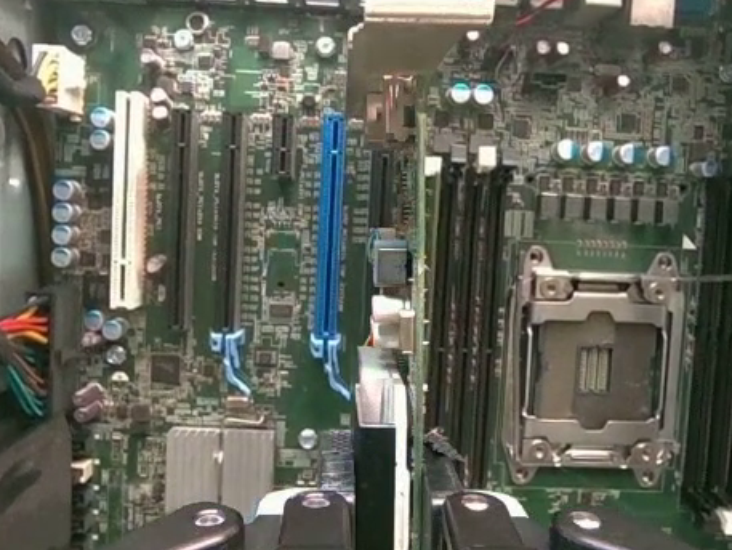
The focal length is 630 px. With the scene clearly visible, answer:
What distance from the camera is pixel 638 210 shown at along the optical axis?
0.862ft

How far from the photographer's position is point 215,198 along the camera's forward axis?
260 mm

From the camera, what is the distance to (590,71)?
26.2 cm

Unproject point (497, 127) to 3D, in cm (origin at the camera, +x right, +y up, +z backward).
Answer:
(5.5, 6.2, -26.3)

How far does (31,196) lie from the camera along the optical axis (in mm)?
252

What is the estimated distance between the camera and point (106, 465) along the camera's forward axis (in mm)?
268

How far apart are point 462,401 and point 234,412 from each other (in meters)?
0.10

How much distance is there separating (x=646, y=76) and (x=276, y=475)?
23.1 centimetres

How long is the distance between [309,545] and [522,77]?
21.9 centimetres

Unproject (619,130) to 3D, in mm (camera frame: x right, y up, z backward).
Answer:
(107, 61, -265)

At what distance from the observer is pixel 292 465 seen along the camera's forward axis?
0.891 ft

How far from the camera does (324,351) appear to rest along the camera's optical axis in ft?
0.84

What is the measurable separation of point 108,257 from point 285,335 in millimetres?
81

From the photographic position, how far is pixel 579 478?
279 millimetres

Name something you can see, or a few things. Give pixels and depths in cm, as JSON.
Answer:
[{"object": "gpu", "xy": [380, 480], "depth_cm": 12.5}, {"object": "green motherboard", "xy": [277, 347], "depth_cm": 26.7}]

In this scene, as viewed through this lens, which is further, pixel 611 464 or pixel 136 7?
pixel 611 464

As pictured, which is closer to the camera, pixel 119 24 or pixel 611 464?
pixel 119 24
